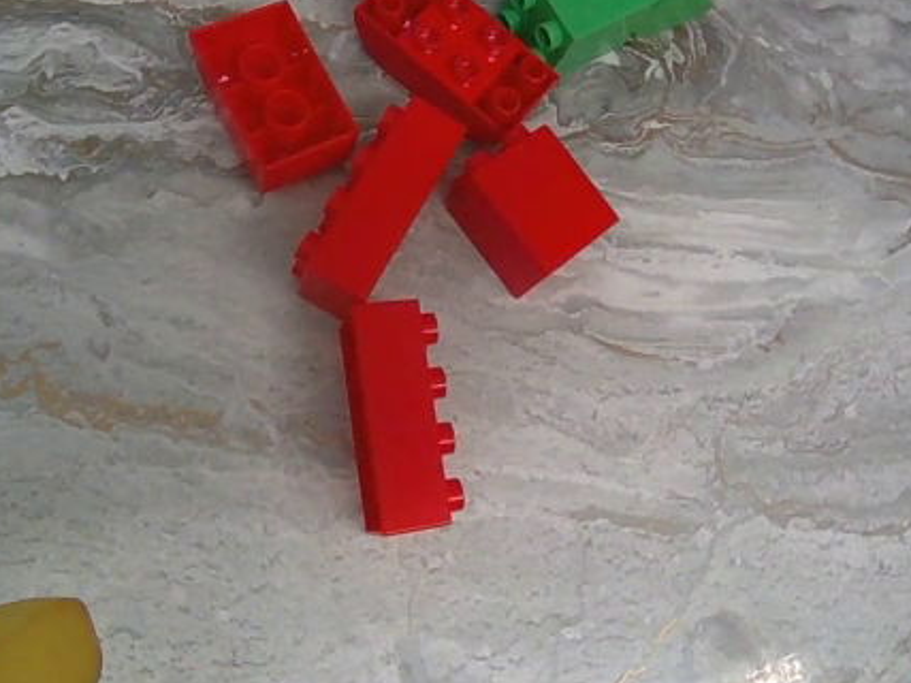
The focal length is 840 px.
> In comparison with the red block near (282, 109), is the green brick near (577, 3) positioned left or right in the photo?
right
> Considering only the image's vertical axis, to reach the green brick near (577, 3), which way does the red block near (282, 109) need to move?
up
